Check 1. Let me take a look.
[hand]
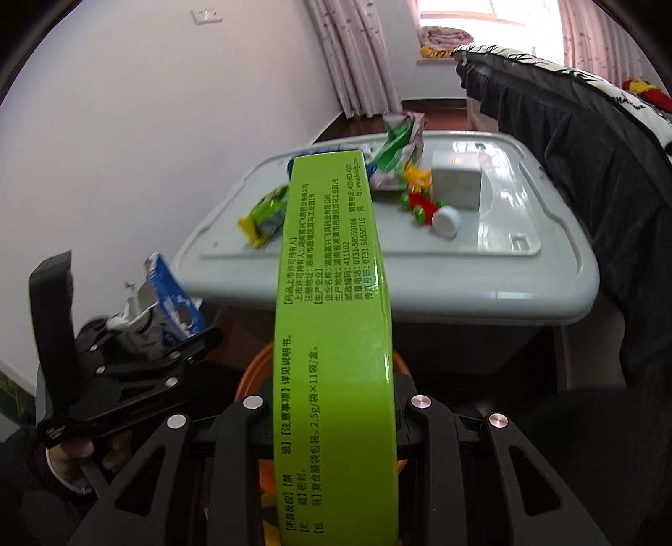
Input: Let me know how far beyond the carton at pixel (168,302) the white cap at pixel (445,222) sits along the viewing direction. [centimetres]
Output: ~10.6 cm
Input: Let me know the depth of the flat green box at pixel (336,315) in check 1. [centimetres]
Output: ~6.8 cm
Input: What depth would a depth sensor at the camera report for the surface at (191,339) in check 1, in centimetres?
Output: ~15.9 cm
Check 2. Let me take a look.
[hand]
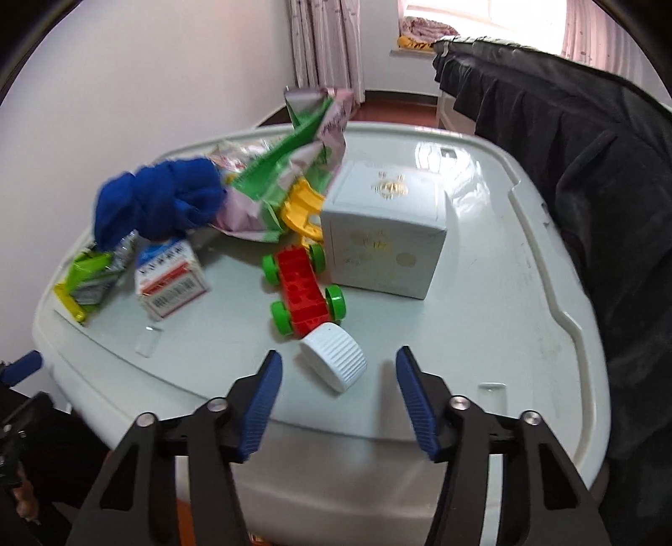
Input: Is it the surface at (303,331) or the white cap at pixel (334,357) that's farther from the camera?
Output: the surface at (303,331)
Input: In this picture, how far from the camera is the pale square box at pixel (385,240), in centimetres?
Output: ~12.7 cm
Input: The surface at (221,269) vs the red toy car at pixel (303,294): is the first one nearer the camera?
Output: no
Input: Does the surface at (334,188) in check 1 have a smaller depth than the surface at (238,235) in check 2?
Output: yes
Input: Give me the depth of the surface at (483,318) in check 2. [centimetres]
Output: ~14.5 cm
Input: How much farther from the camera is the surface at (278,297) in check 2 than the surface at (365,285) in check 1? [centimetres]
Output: 9.6 cm
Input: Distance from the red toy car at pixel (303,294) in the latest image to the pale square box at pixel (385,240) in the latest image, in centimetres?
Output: ~5.3 cm
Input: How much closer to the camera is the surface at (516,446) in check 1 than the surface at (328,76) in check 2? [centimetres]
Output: 129.6 cm
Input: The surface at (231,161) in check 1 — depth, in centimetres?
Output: ~82.8 cm
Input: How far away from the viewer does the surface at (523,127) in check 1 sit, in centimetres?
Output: ~37.8 cm
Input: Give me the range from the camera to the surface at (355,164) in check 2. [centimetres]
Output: ~14.5 cm
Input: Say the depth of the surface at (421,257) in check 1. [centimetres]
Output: ~26.7 cm
